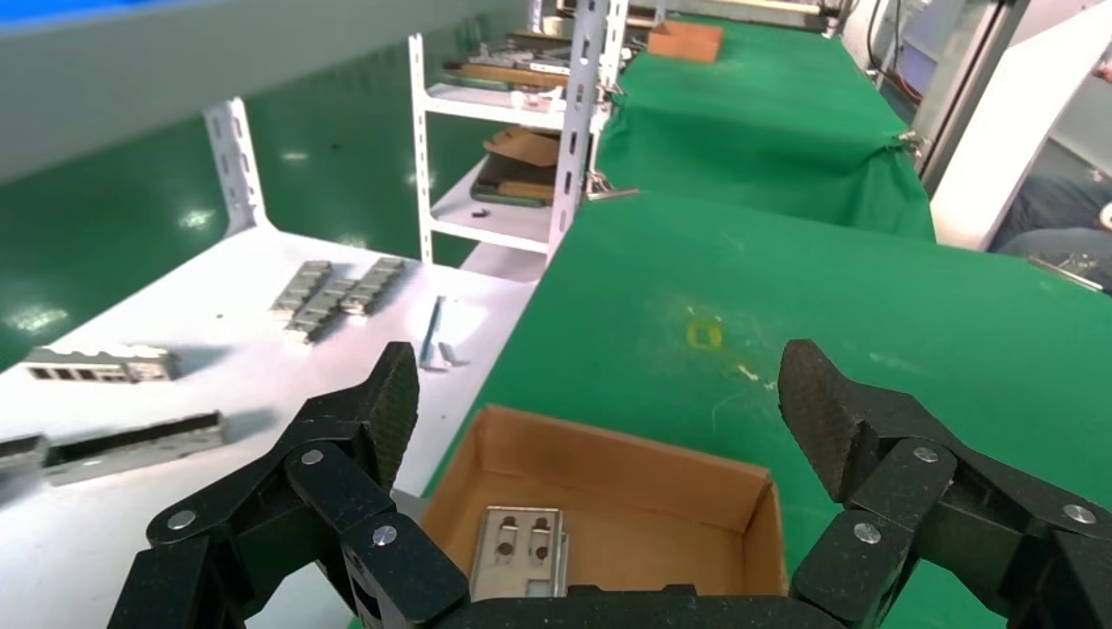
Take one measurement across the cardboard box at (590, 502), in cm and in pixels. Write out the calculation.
Actual size: about 19.3 cm
Endpoints: (438, 487), (780, 521)
Apparent size = sqrt((780 - 438)^2 + (521 - 487)^2) = 344 px
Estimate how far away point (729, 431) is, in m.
0.43
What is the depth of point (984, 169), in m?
1.58
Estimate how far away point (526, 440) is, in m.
0.36
